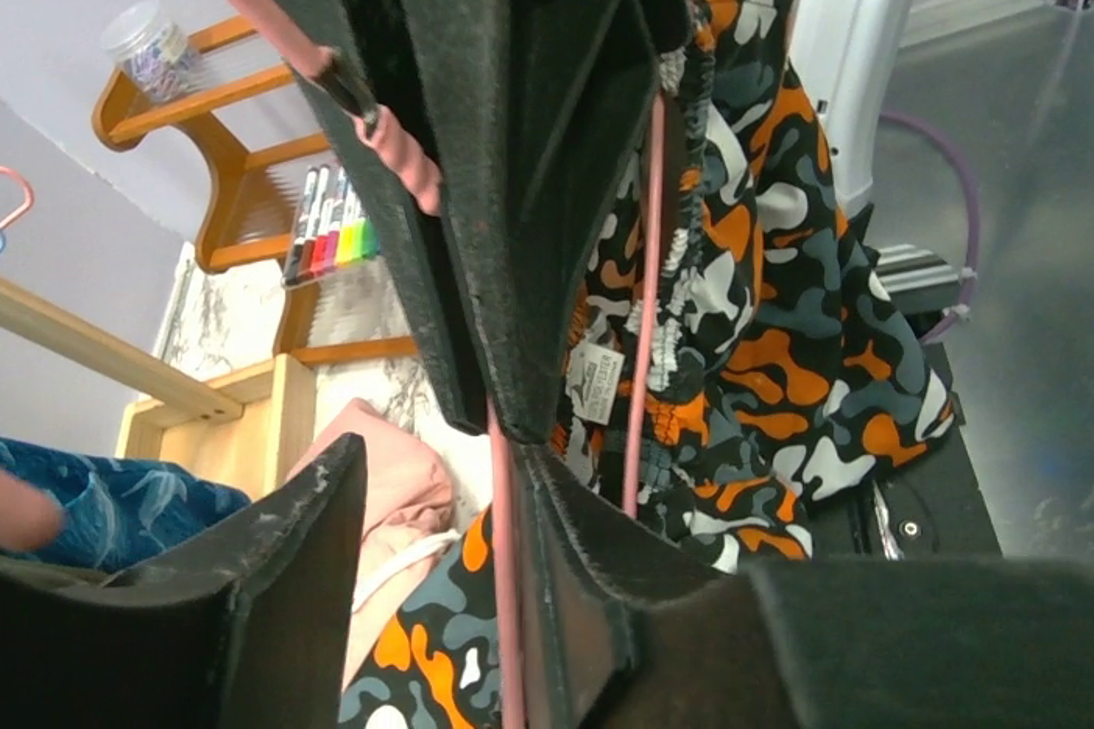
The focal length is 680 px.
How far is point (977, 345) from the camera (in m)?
0.482
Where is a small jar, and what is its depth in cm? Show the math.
Position in the image: (144, 39)
Endpoints: (127, 75), (181, 31)
Size in pixels = sqrt((181 - 127)^2 + (75 - 31)^2) = 70 px
Physical size ≈ 5.7 cm
Distance = focal length * physical size / size in pixels = 680 * 5.7 / 70 = 55.4 cm
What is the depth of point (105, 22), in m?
0.677
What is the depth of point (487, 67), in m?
0.090
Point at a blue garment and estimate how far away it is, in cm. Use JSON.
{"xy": [134, 502], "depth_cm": 47.3}
